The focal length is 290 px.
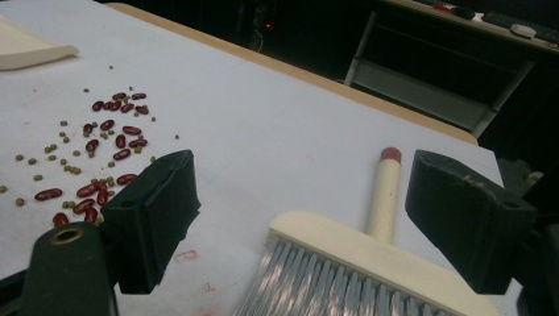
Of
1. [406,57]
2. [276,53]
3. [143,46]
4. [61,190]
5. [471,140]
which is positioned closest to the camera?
[61,190]

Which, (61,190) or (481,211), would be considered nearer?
(481,211)

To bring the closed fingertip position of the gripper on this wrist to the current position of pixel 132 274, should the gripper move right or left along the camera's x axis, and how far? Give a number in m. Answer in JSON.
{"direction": "left", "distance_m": 0.043}

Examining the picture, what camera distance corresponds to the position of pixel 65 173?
22.7 cm

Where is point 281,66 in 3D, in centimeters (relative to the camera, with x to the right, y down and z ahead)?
(0.5, -17.4, 54.6)

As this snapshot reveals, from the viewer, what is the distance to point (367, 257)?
0.199 meters

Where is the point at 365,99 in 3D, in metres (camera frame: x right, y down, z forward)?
(0.154, -0.104, 0.510)

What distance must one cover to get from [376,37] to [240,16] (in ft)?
2.636

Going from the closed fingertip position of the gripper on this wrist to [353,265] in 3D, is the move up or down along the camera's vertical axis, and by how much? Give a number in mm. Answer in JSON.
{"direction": "down", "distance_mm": 66}

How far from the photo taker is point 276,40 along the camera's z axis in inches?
76.90

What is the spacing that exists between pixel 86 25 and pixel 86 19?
0.100ft

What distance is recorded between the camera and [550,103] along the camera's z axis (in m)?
1.329

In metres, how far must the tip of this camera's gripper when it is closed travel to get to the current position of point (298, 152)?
0.202

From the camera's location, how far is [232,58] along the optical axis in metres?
0.480

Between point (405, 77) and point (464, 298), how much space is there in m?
1.602

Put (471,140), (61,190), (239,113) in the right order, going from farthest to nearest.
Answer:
(471,140), (239,113), (61,190)

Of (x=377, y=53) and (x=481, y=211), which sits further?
(x=377, y=53)

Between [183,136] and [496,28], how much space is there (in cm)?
116.1

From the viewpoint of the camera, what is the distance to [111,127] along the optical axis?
0.919 feet

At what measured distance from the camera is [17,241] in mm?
179

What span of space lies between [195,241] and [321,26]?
1753mm

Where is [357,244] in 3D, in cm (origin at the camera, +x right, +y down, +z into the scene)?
(5.7, 6.2, 20.6)

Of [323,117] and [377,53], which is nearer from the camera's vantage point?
[323,117]

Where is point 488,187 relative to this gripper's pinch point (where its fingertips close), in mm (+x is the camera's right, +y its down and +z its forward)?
(43, 1, -42)

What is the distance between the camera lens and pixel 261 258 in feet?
0.666

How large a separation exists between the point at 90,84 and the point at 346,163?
30.9cm

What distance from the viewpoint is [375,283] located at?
0.193 m
